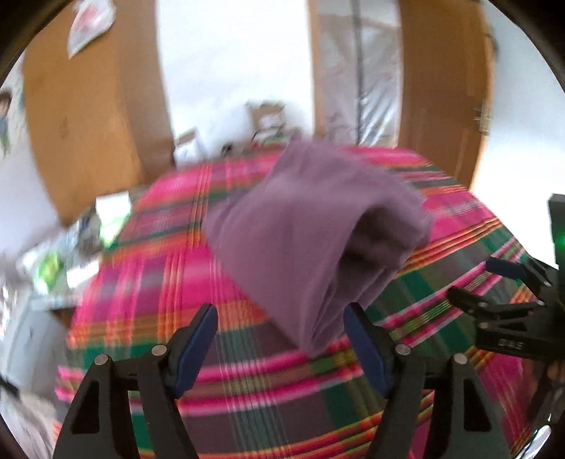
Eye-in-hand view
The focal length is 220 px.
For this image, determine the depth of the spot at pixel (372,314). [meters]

0.190

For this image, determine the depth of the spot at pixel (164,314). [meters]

0.206

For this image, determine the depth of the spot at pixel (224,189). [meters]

0.403

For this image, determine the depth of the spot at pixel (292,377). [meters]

0.155

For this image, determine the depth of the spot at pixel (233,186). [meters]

0.408

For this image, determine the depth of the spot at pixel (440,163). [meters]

1.104

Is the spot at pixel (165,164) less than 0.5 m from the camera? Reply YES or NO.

NO

